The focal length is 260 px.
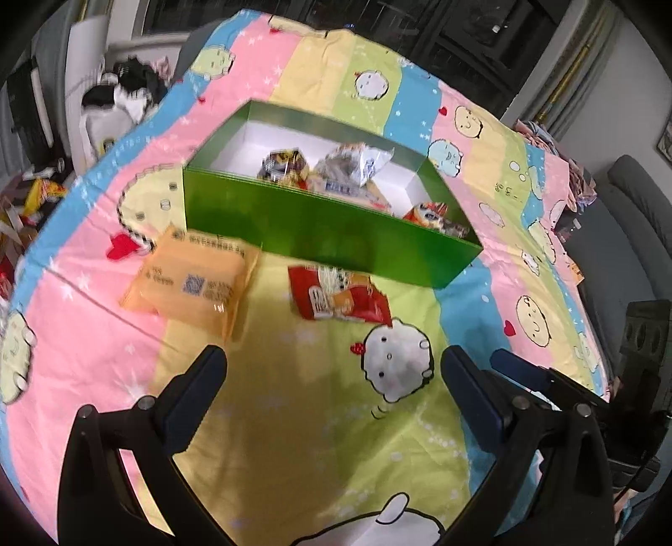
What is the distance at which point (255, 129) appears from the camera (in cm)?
30.2

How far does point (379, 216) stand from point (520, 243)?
1.626 feet

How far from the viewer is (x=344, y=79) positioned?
0.417 m

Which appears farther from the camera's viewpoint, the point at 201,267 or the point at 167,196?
the point at 167,196

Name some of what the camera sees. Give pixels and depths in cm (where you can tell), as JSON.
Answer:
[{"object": "orange-yellow packet", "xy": [193, 277], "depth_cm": 15.2}, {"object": "grey chair", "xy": [638, 201]}, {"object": "green box", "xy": [327, 227], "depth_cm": 19.8}, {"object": "red packet", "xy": [340, 296], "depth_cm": 20.8}, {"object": "colourful striped sheet", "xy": [294, 441], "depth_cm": 13.7}]

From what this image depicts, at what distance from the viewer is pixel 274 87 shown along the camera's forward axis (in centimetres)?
38.5

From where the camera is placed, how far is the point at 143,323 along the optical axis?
14.1 cm

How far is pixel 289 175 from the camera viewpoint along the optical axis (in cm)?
23.5

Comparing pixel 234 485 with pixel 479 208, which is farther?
pixel 479 208

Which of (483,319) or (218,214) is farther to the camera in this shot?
(483,319)

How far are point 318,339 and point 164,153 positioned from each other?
0.283m

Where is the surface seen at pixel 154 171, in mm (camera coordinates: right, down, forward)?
(-200, -113, 214)

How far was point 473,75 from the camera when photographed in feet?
3.093

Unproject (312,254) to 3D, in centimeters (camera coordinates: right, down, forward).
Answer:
(-2.1, -1.7, 22.3)

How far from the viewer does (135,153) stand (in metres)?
0.215

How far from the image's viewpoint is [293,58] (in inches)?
14.60

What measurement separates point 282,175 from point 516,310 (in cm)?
36.3

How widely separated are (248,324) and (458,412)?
19.2 centimetres
